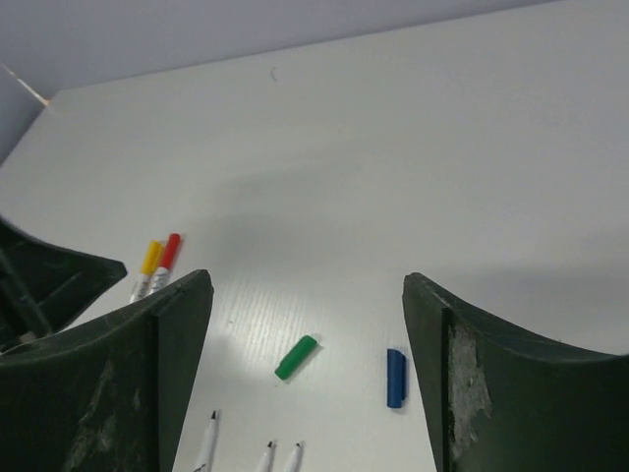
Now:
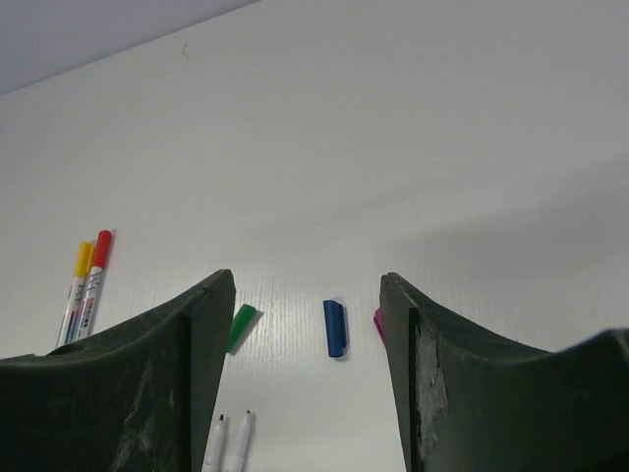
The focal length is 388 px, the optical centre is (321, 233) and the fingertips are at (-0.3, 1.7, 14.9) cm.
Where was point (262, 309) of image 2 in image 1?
[323, 343]
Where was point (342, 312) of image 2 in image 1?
[404, 363]
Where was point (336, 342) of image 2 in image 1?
[396, 393]
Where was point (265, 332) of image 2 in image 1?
[323, 367]
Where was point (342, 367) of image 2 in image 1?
[399, 419]
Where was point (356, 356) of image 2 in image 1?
[414, 411]
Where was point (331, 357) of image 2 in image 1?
[389, 407]
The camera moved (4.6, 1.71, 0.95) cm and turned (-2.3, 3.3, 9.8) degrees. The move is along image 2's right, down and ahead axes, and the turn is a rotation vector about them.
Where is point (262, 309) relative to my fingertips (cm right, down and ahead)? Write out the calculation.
Match in image 1: (323, 343)
Lens distortion: small
With the camera's turn undone = (323, 343) rotated by (2.3, -3.3, -9.8) degrees = (318, 326)
Disparity in x = 318 - 262 = 56 px
Pixels from centre = 318 - 321 = -3 px
Depth = (focal length * move right - pixels from centre * move ahead) / disparity = (388 * 4.6 - (-3) * 0.95) / 56 = (1784.8 - (-2.85)) / 56 = 1787.65 / 56 = 31.9 cm
Right of the camera = (x - centre x) * depth / focal length = (262 - 321) * 31.9 / 388 = -4.9 cm
Down from the camera = (y - centre y) * depth / focal length = (309 - 233) * 31.9 / 388 = 6.2 cm
From the fingertips = (right, down, depth) - fingertips = (-4.9, 6.2, 31.9) - (-0.3, 1.7, 14.9) = (-4.6, 4.5, 17.0) cm
Between the fingers? no
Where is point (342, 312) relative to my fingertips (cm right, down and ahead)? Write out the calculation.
Match in image 1: (404, 363)
Lens distortion: small
With the camera's turn undone = (404, 363) rotated by (2.3, -3.3, -9.8) degrees = (399, 331)
Disparity in x = 399 - 342 = 57 px
Pixels from centre = 399 - 321 = 78 px
Depth = (focal length * move right - pixels from centre * move ahead) / disparity = (388 * 4.6 - 78 * 0.95) / 57 = (1784.8 - 74.1) / 57 = 1710.7 / 57 = 30.0 cm
Right of the camera = (x - centre x) * depth / focal length = (342 - 321) * 30.0 / 388 = 1.6 cm
Down from the camera = (y - centre y) * depth / focal length = (312 - 233) * 30.0 / 388 = 6.1 cm
From the fingertips = (right, down, depth) - fingertips = (1.6, 6.1, 30.0) - (-0.3, 1.7, 14.9) = (1.9, 4.4, 15.1) cm
Between the fingers? no
